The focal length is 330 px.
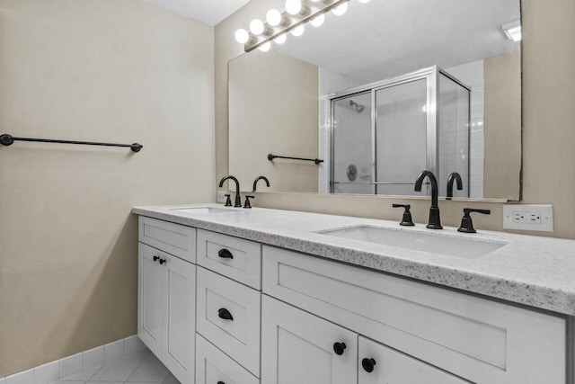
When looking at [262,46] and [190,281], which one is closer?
[190,281]

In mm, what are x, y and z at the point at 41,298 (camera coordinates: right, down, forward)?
(-1296, 559, 1720)

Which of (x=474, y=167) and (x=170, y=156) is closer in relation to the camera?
(x=474, y=167)

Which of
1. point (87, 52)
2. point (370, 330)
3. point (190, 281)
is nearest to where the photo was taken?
point (370, 330)

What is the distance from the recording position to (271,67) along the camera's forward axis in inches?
80.7

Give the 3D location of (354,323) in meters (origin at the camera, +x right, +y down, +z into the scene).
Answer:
(0.17, 0.33, 0.81)

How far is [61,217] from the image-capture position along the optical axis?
69.7 inches

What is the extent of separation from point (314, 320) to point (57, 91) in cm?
179

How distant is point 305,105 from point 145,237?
1197mm

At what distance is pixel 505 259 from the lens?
0.73 m

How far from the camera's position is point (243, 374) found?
1158 millimetres

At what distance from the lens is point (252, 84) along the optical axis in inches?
85.1

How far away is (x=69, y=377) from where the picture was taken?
5.87ft

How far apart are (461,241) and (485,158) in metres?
0.34

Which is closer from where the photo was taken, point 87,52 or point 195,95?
point 87,52

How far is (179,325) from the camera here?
5.10ft

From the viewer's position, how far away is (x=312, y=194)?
1.79 metres

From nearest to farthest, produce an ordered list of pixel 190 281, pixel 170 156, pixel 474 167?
pixel 474 167
pixel 190 281
pixel 170 156

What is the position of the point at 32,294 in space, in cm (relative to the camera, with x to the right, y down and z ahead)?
(-132, 53, 169)

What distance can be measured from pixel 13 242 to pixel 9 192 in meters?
0.25

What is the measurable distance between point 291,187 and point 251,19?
3.84ft

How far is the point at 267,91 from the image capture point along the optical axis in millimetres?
2068

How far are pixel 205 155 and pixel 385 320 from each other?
6.29ft
